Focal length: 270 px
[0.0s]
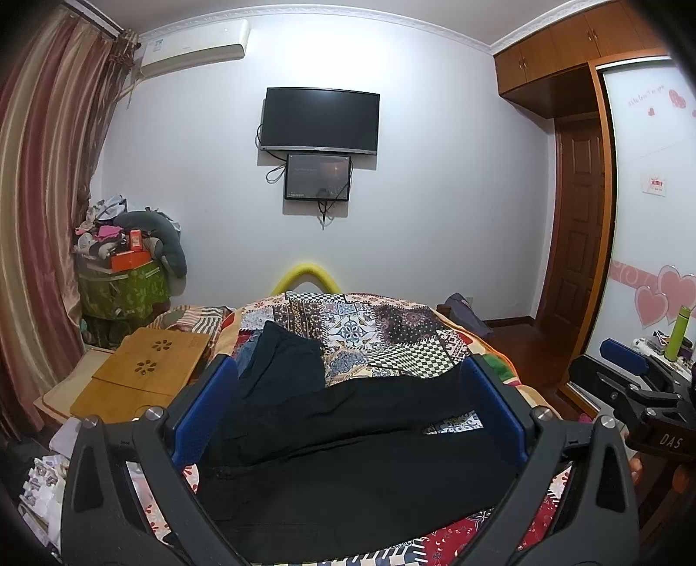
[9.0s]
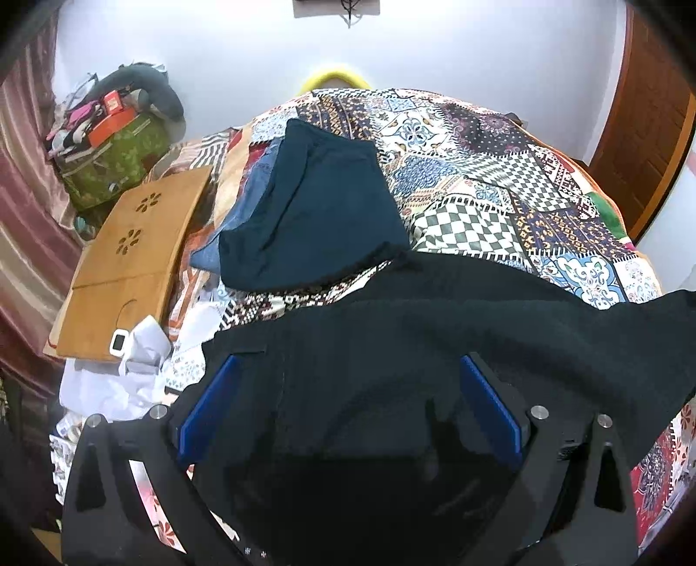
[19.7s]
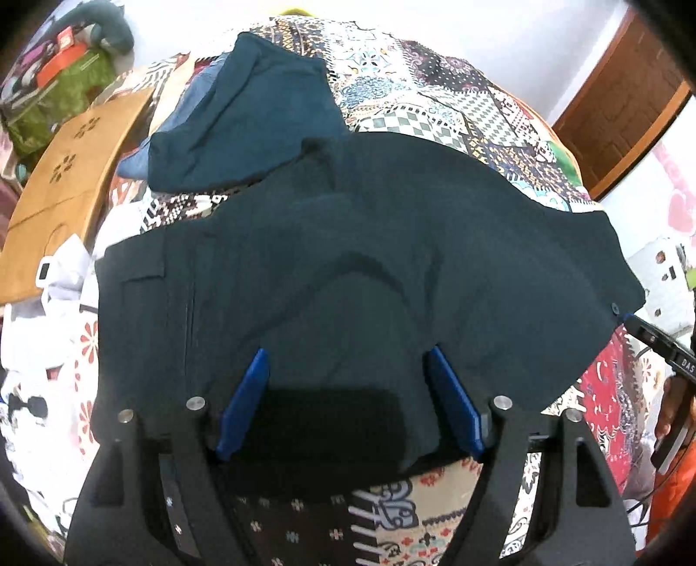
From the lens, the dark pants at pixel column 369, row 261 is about 14 cm away.
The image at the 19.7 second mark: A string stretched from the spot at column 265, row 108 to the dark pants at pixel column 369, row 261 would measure 31 cm.
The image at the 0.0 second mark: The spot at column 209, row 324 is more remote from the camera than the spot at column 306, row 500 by 74 cm.
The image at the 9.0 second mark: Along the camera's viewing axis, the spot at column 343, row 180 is 42 cm out.
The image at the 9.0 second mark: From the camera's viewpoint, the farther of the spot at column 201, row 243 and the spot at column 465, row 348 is the spot at column 201, row 243.
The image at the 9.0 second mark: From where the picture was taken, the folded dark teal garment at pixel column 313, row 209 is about 39 cm away.
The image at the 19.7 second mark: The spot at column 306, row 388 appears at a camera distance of 11 cm.
